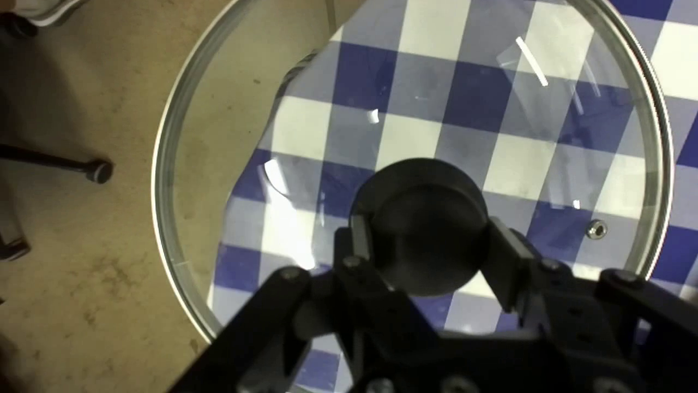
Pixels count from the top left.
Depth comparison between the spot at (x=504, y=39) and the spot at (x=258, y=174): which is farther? The spot at (x=258, y=174)
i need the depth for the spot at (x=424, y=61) 28.5 cm
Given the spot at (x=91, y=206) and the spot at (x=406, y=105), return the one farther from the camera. The spot at (x=91, y=206)
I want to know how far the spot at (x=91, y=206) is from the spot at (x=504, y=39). 141.0 cm
